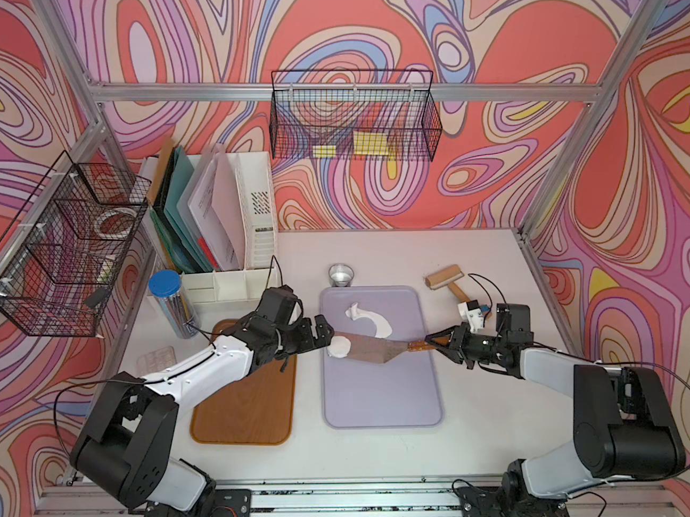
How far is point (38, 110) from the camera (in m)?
0.770
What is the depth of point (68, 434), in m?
0.860
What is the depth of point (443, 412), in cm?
86.6
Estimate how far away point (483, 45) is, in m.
0.860
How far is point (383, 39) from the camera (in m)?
0.858
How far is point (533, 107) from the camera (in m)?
0.958
